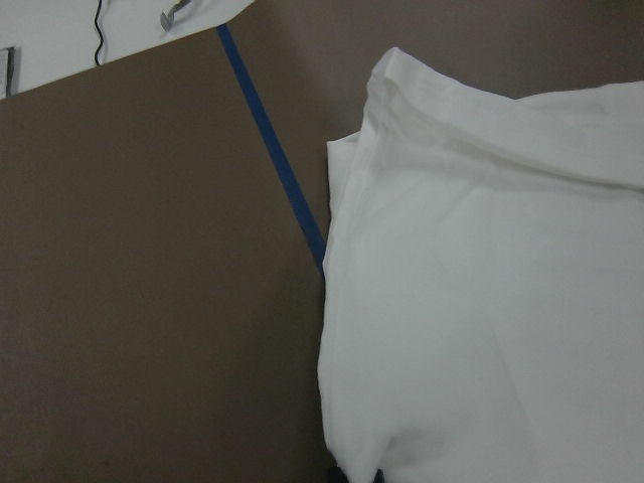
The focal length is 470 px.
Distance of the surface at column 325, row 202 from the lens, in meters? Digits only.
0.304
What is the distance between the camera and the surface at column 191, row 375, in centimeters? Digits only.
25.5
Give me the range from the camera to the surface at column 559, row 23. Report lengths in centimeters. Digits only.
36.7
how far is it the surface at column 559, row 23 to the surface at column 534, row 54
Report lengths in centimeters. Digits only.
4.4
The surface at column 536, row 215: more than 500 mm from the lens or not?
no
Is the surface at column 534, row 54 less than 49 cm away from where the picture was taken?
yes
